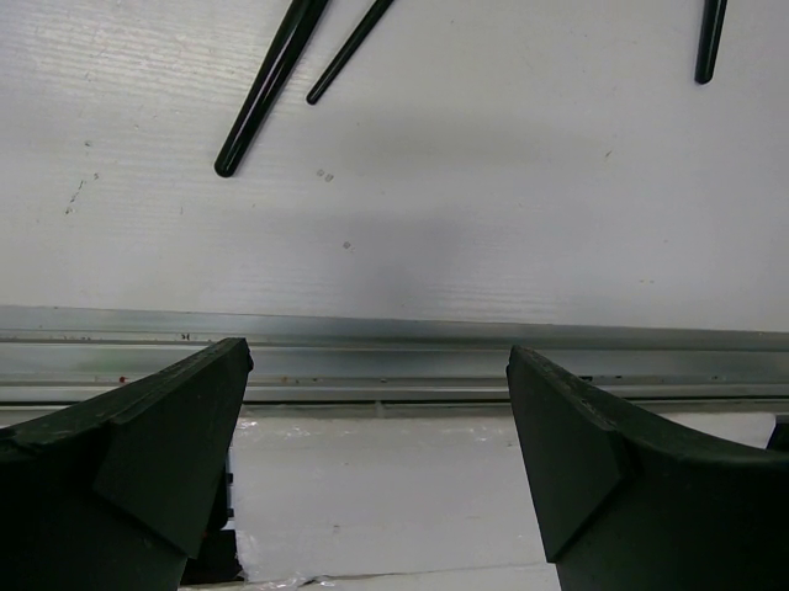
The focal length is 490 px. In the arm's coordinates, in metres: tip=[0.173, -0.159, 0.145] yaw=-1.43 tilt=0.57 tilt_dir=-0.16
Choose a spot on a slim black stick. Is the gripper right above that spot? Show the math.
Slim black stick: pixel (705, 43)
Spot straight below the gripper: (340, 249)
Offset right in the image ≈ 0.202 m
Offset up in the image ≈ 0.112 m
Image right, in the arm's axes = (cos(yaw), sin(yaw)) = (cos(-1.43), sin(-1.43)) = (0.140, -0.990)
Image up, in the arm's axes = (-sin(yaw), cos(yaw)) = (0.990, 0.140)
Move = offset right · image right + offset up · image up = 0.202 · (0.140, -0.990) + 0.112 · (0.990, 0.140) = (0.139, -0.184) m
Goal = tip + move = (0.173, -0.159) + (0.139, -0.184) = (0.312, -0.343) m
Distance to move = √(0.139² + (-0.184)²) = 0.231 m
Lined up (within 0.02 m)? 0.231 ≥ 0.02, so no
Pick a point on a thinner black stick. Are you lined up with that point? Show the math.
Thinner black stick: pixel (349, 46)
Spot straight below the gripper: (340, 249)
Offset right in the image ≈ 0.007 m
Offset up in the image ≈ 0.105 m
Image right, in the arm's axes = (cos(yaw), sin(yaw)) = (cos(-1.43), sin(-1.43)) = (0.140, -0.990)
Image up, in the arm's axes = (-sin(yaw), cos(yaw)) = (0.990, 0.140)
Move = offset right · image right + offset up · image up = 0.007 · (0.140, -0.990) + 0.105 · (0.990, 0.140) = (0.105, 0.008) m
Goal = tip + move = (0.173, -0.159) + (0.105, 0.008) = (0.278, -0.151) m
Distance to move = √(0.105² + 0.008²) = 0.105 m
Lined up (within 0.02 m)? 0.105 ≥ 0.02, so no
